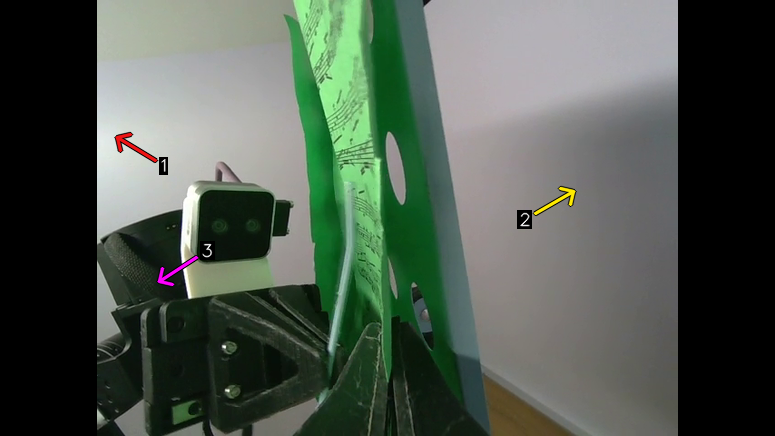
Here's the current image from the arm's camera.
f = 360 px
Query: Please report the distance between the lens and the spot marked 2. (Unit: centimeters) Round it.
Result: around 60 cm
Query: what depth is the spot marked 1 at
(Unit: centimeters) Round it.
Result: around 69 cm
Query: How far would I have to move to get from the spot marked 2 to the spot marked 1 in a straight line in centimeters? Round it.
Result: around 85 cm
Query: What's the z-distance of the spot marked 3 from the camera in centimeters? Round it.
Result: around 25 cm
